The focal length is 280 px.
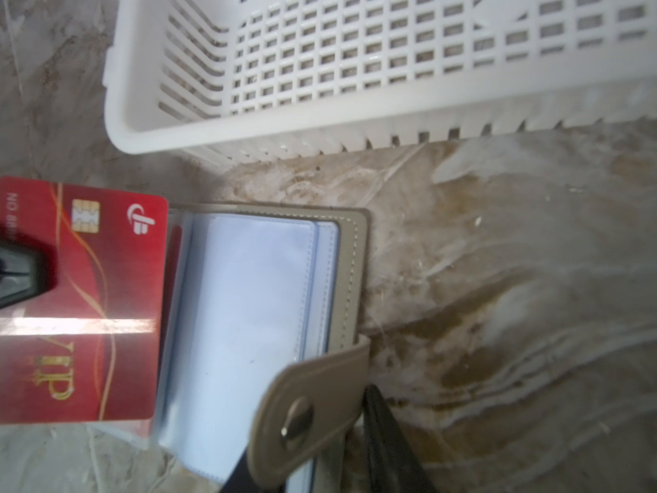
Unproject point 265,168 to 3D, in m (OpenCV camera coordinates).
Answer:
(-0.028, -0.033, 0.125)

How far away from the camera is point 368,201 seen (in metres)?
0.107

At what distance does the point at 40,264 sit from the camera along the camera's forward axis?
0.098 meters

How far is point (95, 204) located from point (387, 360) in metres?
0.123

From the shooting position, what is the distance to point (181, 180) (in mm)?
142

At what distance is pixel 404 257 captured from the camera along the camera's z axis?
0.327 ft

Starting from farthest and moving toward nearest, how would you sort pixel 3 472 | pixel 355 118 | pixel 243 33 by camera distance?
pixel 3 472 → pixel 243 33 → pixel 355 118

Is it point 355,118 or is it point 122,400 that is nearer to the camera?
point 355,118

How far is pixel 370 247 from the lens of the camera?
0.341 ft

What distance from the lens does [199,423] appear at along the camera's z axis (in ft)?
0.369

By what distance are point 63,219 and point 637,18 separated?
20.1cm

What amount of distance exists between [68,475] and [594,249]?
252 mm

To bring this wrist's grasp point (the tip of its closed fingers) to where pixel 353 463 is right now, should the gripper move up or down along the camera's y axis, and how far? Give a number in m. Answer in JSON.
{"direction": "down", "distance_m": 0.021}

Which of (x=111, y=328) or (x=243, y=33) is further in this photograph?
(x=243, y=33)

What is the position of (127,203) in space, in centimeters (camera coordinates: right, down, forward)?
(-8.0, -1.6, 10.9)

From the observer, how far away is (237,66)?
0.137m

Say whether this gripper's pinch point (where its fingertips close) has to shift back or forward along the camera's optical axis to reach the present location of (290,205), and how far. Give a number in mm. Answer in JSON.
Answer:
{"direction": "forward", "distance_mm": 23}

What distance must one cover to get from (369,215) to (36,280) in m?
0.122

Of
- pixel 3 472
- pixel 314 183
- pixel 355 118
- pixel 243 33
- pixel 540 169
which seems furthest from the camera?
pixel 3 472

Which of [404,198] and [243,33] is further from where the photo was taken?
[243,33]

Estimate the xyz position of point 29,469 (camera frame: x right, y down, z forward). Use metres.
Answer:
(-0.171, 0.119, 0.157)

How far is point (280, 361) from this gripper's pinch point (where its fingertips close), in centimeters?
2.2

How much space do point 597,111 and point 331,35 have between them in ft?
0.319

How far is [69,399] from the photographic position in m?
0.102

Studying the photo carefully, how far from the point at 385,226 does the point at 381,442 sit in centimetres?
6.3

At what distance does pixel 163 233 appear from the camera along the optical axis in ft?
0.369

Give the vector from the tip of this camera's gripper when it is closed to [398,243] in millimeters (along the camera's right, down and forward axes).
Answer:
(25, -51, 5)
